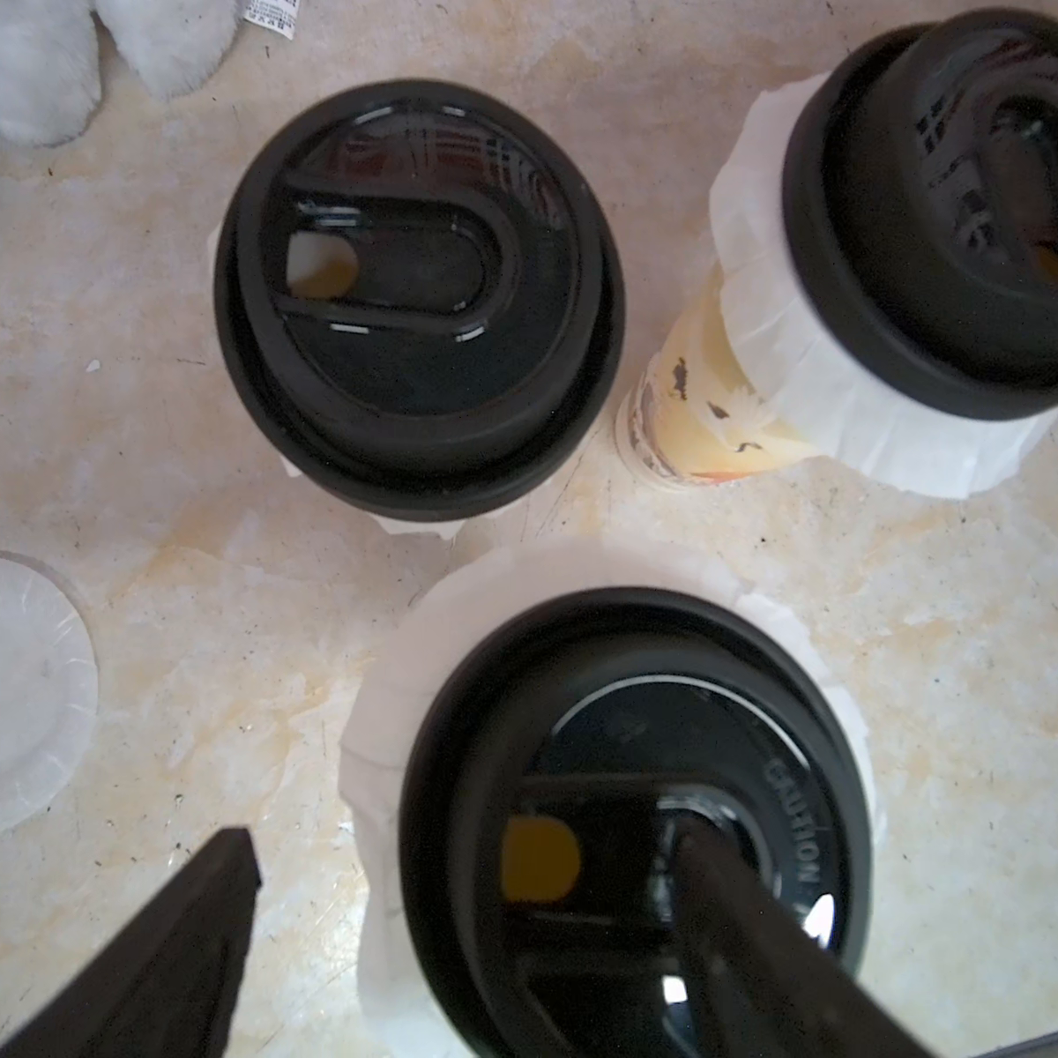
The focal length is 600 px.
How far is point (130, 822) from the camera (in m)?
0.272
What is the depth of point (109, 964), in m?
0.067
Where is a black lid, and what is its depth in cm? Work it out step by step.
Location: (424, 387)
Edges: (245, 175), (590, 421)
Size in the image = sqrt((590 - 245)**2 + (421 - 175)**2) = 424 px
Real size ~ 8.1 cm
Distance = focal length * real size / size in the image = 600 * 8.1 / 424 = 11.5 cm
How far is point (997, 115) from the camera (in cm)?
12.7
